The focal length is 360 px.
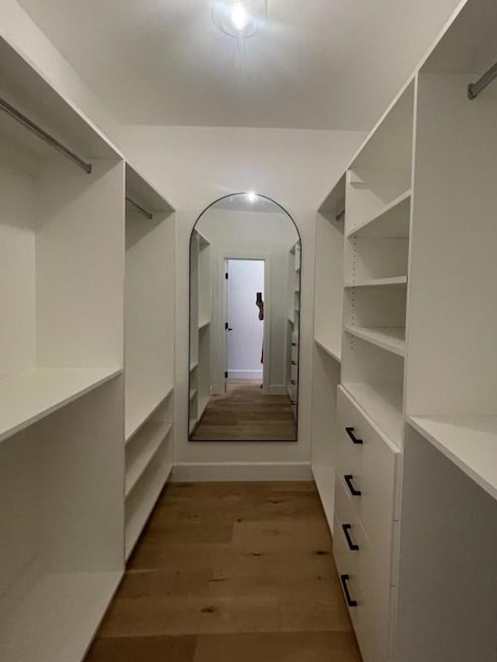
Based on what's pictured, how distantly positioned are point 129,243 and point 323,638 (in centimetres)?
233

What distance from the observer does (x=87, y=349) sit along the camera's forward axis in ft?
5.48

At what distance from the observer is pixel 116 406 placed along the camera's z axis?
5.60ft

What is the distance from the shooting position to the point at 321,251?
2529mm

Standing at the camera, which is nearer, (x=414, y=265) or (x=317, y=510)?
(x=414, y=265)

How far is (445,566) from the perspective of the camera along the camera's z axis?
103cm

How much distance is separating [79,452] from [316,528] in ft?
4.43

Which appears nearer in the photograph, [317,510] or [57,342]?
[57,342]

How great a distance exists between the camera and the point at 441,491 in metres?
1.01

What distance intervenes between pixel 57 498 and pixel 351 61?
8.13 feet

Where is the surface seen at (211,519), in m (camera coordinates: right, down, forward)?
(-0.21, 1.11, 2.24)

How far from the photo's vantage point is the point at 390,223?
1448 mm

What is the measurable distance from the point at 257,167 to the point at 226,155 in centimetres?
23

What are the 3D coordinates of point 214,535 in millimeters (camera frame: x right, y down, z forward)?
(-179, 1126, 2094)

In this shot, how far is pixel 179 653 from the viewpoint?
4.70ft

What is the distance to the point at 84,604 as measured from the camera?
1610 mm

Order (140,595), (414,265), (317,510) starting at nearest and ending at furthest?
1. (414,265)
2. (140,595)
3. (317,510)

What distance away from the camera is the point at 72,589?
169 centimetres

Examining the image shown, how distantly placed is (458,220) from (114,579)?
1.99m

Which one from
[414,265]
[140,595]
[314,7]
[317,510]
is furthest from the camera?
[317,510]

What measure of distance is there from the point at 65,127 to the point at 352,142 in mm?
1879

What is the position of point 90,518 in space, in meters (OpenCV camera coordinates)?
(-0.71, 0.85, 1.76)

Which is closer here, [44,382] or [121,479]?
[44,382]
